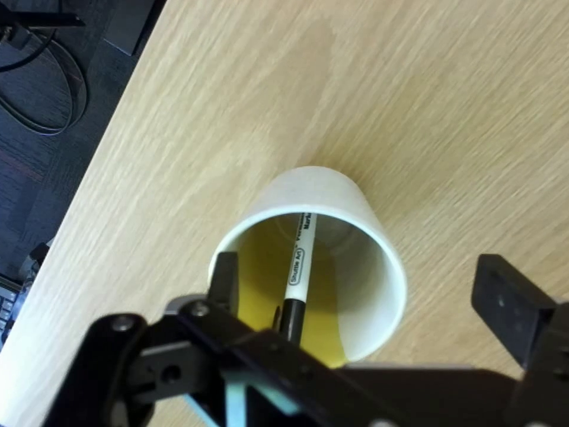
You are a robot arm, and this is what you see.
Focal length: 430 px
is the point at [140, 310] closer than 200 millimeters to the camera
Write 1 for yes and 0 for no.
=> 0
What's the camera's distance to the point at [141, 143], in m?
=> Approx. 0.30 meters
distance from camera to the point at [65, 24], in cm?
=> Approx. 45 centimeters
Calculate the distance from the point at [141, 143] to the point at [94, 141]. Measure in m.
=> Approx. 0.91 meters
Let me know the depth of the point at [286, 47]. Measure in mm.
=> Approx. 261 millimeters
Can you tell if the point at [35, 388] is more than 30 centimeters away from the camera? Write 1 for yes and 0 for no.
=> 1
